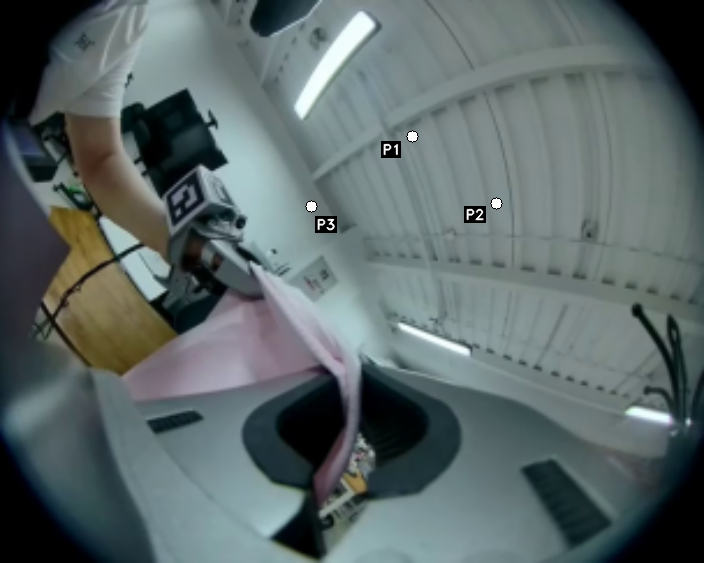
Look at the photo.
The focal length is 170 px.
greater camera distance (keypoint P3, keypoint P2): keypoint P3
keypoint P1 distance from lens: 3.6 ft
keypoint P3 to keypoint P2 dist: 6.9 ft
